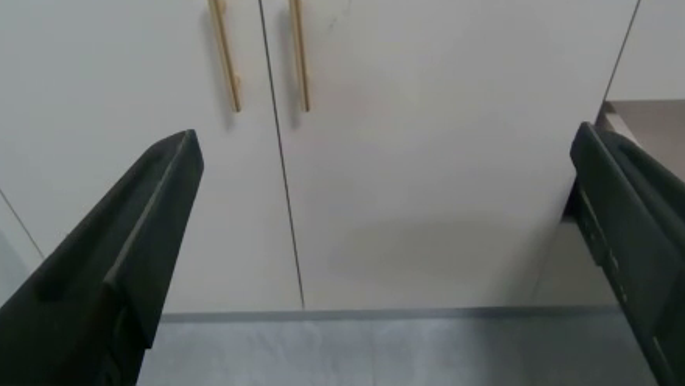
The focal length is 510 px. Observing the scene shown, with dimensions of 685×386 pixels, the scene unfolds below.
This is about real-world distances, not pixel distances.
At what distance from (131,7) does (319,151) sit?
266 mm

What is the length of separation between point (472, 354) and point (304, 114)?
1.904 feet

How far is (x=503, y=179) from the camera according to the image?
2.221 ft

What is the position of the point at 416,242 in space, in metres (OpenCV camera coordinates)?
(0.110, 0.073, 0.762)

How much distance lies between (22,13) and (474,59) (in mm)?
476

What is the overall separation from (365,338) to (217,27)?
2.159ft

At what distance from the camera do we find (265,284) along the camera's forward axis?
2.728 ft

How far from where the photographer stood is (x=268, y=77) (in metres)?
0.562

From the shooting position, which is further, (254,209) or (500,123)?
(254,209)

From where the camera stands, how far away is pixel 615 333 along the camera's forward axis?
944 mm

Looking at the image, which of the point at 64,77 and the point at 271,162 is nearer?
the point at 64,77

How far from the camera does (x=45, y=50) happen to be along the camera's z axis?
537mm

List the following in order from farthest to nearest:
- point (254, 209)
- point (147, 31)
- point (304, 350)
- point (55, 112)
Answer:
point (304, 350) > point (254, 209) > point (55, 112) > point (147, 31)

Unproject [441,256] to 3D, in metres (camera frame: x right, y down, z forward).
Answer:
(0.152, 0.097, 0.787)

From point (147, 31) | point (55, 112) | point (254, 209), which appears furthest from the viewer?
point (254, 209)

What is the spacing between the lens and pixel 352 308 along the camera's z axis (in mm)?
885

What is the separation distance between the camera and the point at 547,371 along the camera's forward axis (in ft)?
2.952

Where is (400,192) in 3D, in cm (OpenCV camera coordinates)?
(7.8, -0.2, 68.9)

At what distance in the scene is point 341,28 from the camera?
0.522 meters

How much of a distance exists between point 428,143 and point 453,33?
5.93 inches

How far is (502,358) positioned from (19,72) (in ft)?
2.819

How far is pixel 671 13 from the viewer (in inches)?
20.35
